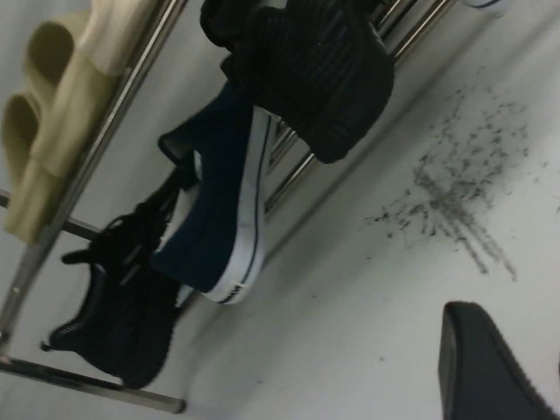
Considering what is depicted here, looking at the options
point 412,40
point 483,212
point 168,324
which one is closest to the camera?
point 483,212

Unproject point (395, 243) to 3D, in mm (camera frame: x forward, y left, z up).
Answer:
(420, -92, -27)

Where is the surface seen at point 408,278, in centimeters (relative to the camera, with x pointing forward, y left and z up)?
(38.7, -9.6, -5.1)

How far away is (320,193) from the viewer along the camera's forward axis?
58.2cm

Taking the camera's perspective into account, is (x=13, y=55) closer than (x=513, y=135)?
No

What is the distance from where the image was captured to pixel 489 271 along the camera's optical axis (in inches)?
12.72

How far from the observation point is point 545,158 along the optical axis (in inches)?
12.66

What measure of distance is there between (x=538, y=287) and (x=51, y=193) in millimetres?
408

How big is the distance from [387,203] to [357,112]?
0.128m

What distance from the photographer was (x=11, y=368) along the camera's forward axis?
23.04 inches

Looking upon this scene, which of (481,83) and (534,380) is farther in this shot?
(481,83)

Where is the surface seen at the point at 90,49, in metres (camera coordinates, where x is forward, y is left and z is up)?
(0.403, 0.139, 0.118)

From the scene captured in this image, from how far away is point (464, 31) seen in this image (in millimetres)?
465

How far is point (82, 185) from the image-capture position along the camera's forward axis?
48.7 cm

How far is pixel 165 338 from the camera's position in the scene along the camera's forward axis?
0.574m

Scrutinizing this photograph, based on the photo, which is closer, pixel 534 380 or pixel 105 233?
pixel 534 380

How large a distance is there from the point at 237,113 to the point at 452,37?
0.208 meters

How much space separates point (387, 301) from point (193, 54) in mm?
570

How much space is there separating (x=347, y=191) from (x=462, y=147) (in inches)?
5.99

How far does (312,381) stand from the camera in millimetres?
442

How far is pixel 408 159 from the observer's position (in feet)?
1.490

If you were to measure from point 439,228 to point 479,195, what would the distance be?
0.038m

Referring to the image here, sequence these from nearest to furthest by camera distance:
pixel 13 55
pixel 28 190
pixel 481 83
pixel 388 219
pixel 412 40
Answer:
pixel 412 40, pixel 481 83, pixel 388 219, pixel 28 190, pixel 13 55
